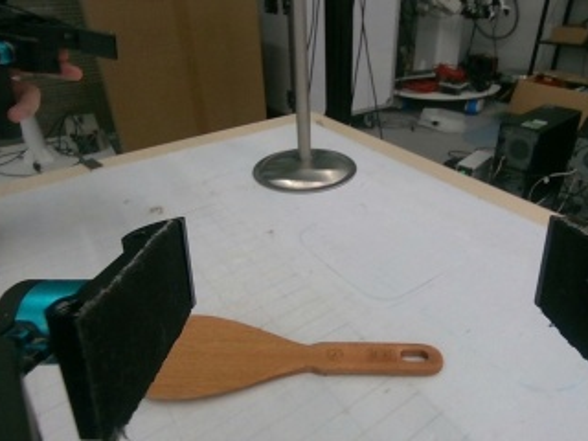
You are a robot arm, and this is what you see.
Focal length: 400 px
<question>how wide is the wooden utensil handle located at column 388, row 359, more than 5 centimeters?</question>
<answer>No.</answer>
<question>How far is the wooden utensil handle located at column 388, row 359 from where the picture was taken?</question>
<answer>28.3 centimeters.</answer>
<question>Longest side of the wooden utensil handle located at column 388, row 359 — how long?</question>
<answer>9.1 centimeters.</answer>
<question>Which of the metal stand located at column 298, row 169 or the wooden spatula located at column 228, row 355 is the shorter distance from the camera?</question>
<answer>The wooden spatula.</answer>
